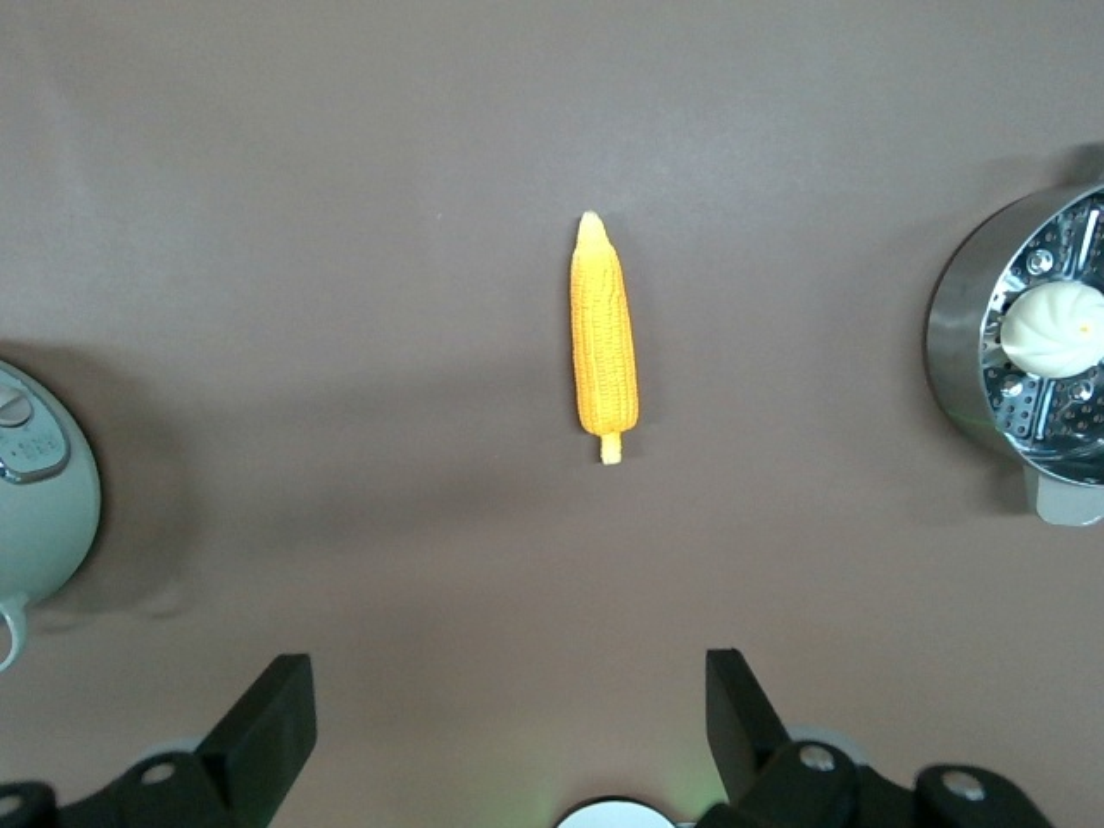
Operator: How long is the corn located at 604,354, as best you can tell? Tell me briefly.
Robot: Roughly 0.208 meters.
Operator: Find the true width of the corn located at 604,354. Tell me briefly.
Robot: roughly 0.046 meters
